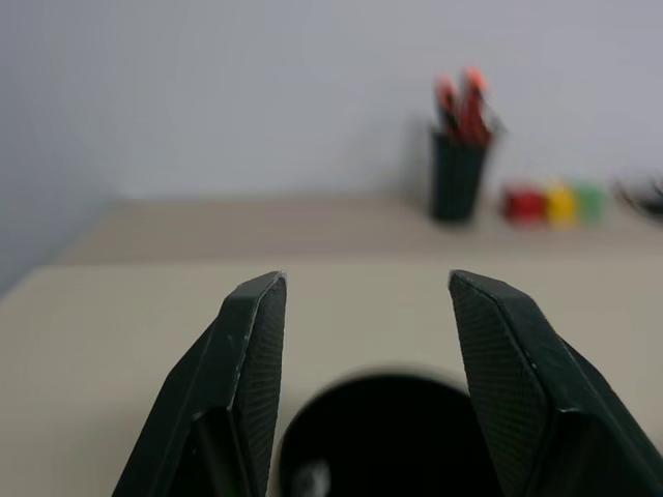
<question>How far off is the surface at [503, 194] from whoever took this picture?
1: 10.3 in
2: 95.1 in
3: 21.5 in
4: 45.3 in</question>
<answer>3</answer>
<question>distance camera the surface at [477, 207]
1: 15.8 in
2: 10.9 in
3: 7.6 in
4: 22.8 in</question>
<answer>4</answer>
<question>Please verify whether the lens is less than 6 in from the surface at [263, 324].
1: No
2: Yes</question>
<answer>2</answer>
<question>Need depth of the surface at [233, 296] from the camera.
1: 0.7 in
2: 0.4 in
3: 1.5 in
4: 3.1 in</question>
<answer>4</answer>
